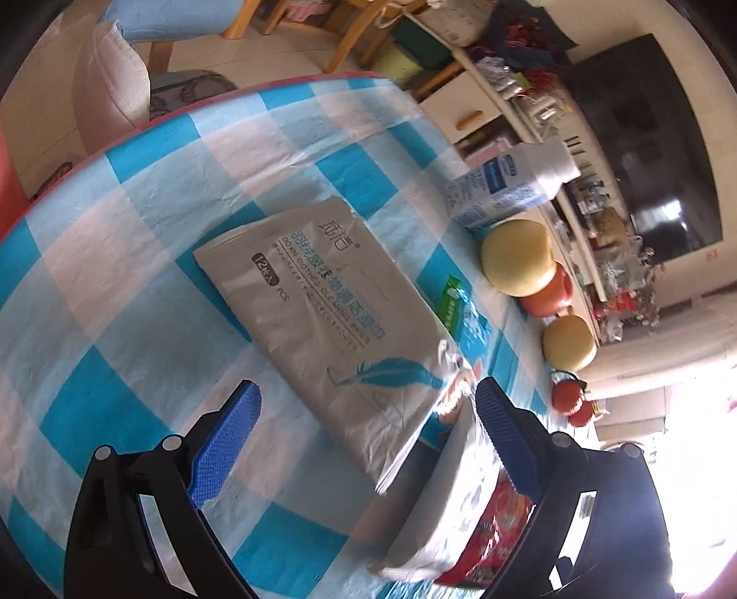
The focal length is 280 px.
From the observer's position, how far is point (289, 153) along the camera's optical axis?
0.535ft

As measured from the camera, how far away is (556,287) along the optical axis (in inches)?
10.77

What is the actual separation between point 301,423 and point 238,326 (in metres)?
0.06

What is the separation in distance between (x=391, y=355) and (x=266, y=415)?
0.216 feet

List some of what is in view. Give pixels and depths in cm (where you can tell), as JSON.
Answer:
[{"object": "flat grey wipes packet", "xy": [332, 314], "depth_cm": 13.0}, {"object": "blue-and-white checked tablecloth", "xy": [115, 277]}]

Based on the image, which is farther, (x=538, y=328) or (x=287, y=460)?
(x=538, y=328)

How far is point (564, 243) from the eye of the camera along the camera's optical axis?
3.800 feet

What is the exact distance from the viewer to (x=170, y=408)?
9.3 cm

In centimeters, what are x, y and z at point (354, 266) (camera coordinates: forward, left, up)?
(14.7, 0.8, 2.0)

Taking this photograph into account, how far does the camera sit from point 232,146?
138mm

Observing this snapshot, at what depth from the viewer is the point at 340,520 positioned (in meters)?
0.12

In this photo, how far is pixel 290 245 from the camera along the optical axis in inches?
5.39

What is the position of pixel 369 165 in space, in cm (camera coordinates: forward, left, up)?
(20.8, 0.1, 11.1)

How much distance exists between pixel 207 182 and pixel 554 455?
0.19 metres

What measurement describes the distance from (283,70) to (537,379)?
125.3 cm

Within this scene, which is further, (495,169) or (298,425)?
(495,169)

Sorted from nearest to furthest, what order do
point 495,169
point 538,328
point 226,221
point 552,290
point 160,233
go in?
point 160,233
point 226,221
point 495,169
point 552,290
point 538,328

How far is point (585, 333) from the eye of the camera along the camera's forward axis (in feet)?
0.96
